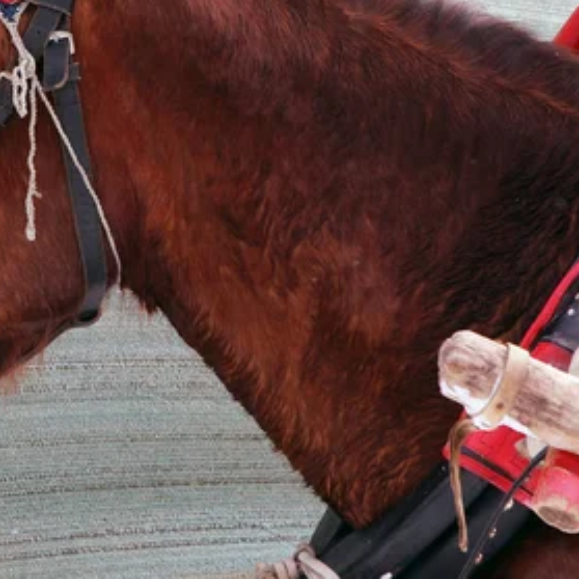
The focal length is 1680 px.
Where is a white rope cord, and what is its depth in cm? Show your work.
Pixel: (30, 111)
Opposite edges: (3, 21), (117, 285)
Size in pixels = sqrt((117 - 3)**2 + (285 - 21)**2) = 288 px
True size ~ 29.6 cm
Depth = focal length * true size / size in pixels = 1680 * 29.6 / 288 = 172.7 cm
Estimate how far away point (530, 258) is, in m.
1.725
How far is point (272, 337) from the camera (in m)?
1.796
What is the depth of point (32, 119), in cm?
174.0
